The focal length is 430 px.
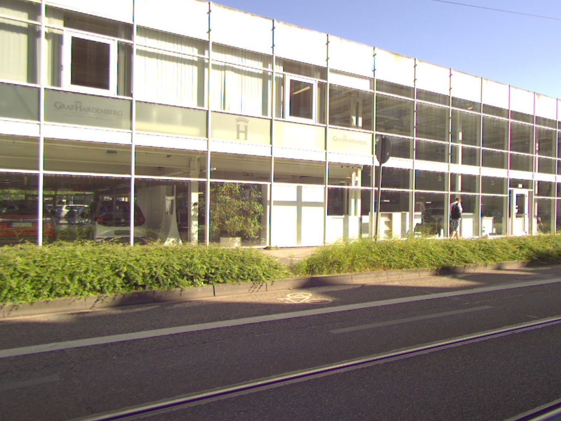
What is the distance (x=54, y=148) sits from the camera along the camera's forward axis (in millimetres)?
11306

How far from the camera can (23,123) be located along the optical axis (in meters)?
9.97

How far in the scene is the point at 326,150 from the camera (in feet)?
48.6

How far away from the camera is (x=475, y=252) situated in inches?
448

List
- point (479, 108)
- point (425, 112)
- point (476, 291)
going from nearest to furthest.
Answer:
point (476, 291) → point (479, 108) → point (425, 112)

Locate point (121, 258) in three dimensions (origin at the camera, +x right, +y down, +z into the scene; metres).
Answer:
(-2.53, 0.73, 6.71)

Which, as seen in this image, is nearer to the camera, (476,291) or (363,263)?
(476,291)

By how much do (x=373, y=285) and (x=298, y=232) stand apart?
7.32 meters

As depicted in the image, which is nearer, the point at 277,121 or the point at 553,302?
the point at 553,302

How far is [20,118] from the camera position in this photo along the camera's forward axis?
9.93 m

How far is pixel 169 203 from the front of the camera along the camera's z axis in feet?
46.8

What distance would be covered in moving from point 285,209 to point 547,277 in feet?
25.7

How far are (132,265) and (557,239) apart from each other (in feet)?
43.0

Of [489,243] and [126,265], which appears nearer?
[126,265]

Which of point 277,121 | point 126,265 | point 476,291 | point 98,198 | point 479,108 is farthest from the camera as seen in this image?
point 98,198

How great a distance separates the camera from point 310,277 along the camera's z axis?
837 cm

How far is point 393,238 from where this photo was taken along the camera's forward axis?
10.2 metres

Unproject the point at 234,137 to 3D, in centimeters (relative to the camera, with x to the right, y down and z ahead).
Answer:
(-139, -212, 1291)

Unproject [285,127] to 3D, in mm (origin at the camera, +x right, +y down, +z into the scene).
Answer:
(152, -2604, 14004)

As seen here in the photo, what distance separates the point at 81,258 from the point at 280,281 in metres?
3.46

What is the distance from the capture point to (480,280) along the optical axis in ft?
27.9

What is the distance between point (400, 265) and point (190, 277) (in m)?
4.83

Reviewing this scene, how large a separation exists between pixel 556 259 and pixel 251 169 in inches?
391
